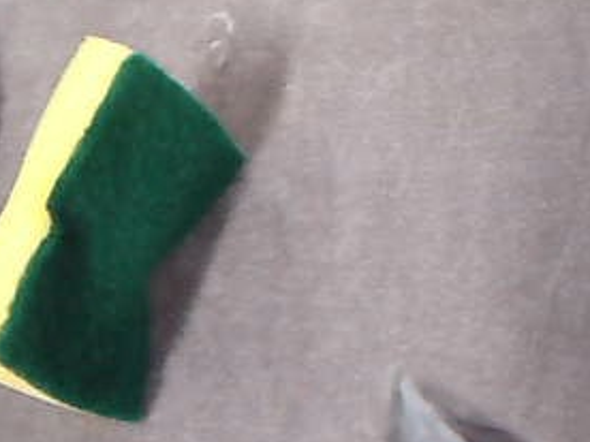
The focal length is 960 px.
Would the spot at (3,317) be farther from the viewpoint than the spot at (370,270)?
Answer: No
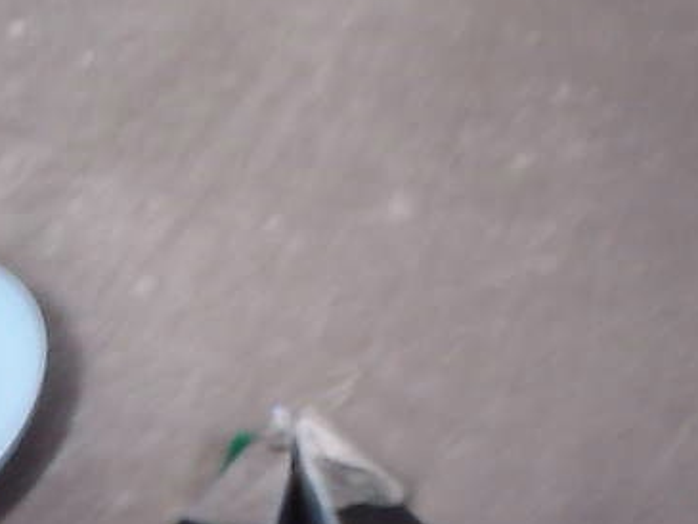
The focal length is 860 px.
Would the spot at (150,373) be farther from the viewpoint than the spot at (538,75)?
Answer: No
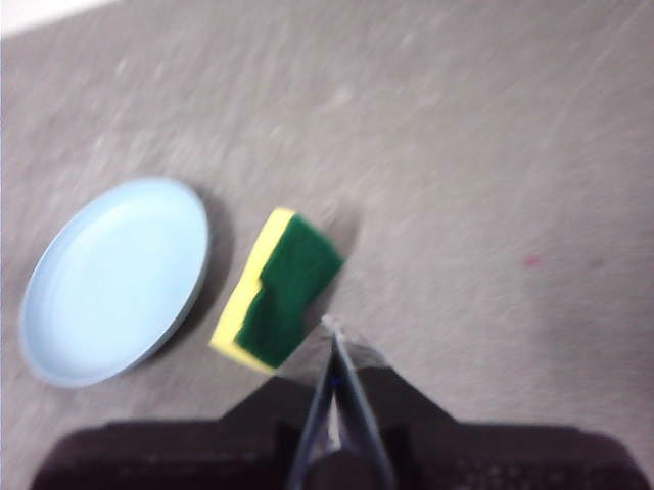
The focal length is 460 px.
Would the spot at (634,225) be farther from the viewpoint than the spot at (153,93)?
Answer: No
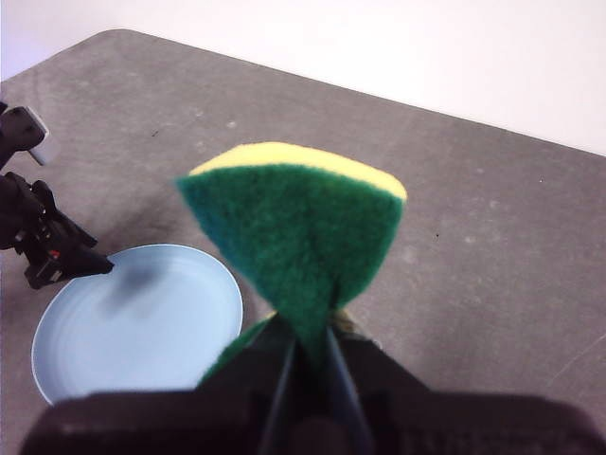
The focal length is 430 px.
Would the cloth @ (298,232) be farther from the viewpoint than the plate @ (143,323)?
Answer: No
